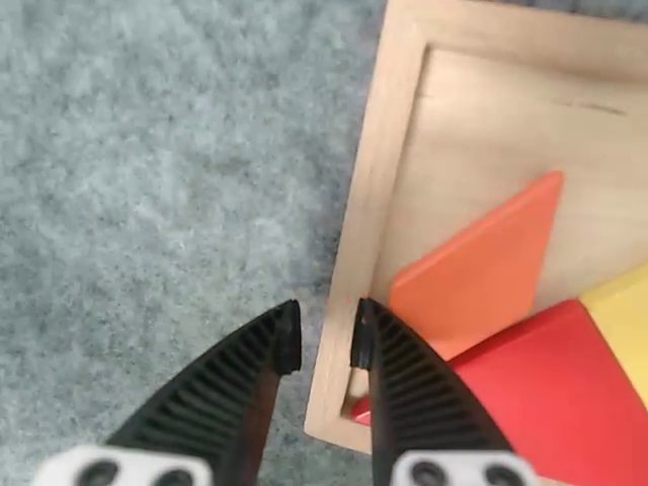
the tray at pixel column 356, row 224 depth value ... 13.5 centimeters
the spot at column 514, row 175 distance from viewpoint ... 12.4 centimeters
far object the spot at column 542, row 133 vs the spot at column 446, row 402 ... The spot at column 542, row 133
